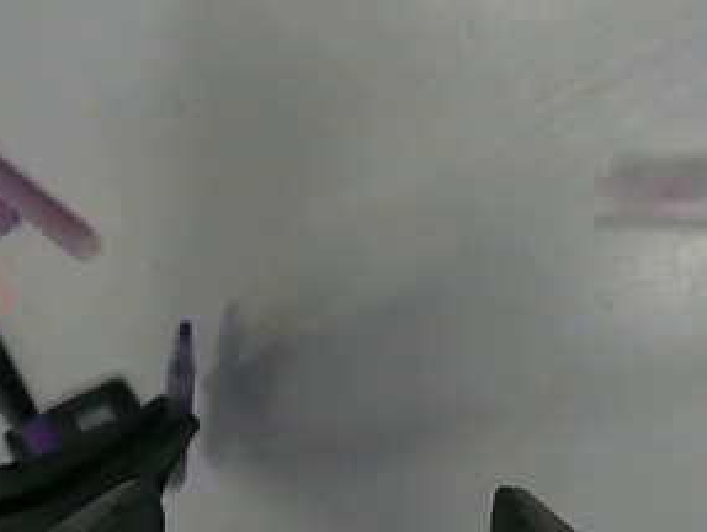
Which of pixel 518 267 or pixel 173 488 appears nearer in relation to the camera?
pixel 518 267

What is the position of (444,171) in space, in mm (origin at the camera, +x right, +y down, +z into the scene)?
(25, -25, 270)

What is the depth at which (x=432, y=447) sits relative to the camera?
1.068 ft

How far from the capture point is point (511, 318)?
278 millimetres

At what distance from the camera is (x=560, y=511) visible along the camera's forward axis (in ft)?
0.98

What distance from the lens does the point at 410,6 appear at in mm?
254

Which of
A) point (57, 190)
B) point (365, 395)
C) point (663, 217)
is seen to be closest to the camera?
point (663, 217)

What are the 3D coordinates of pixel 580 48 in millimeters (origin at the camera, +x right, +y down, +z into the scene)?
(52, -49, 228)

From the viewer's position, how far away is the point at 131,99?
0.34 metres

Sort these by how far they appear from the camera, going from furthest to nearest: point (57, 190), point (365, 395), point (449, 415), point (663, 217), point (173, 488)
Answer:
point (173, 488) > point (57, 190) > point (365, 395) > point (449, 415) > point (663, 217)

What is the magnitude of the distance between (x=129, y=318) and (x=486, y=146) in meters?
0.21

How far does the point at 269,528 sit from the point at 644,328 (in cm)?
23.2

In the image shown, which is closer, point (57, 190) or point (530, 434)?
point (530, 434)

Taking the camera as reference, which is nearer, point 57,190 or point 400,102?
point 400,102

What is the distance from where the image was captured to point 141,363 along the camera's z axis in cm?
42.9

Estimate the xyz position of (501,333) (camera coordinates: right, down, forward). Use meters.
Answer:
(0.043, 0.020, 0.283)

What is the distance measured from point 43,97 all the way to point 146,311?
92mm

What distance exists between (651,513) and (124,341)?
9.71 inches

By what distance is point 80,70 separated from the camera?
35.7 centimetres

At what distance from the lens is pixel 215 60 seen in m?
0.31

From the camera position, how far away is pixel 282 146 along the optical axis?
0.31 metres

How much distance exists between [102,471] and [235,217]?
0.10 metres
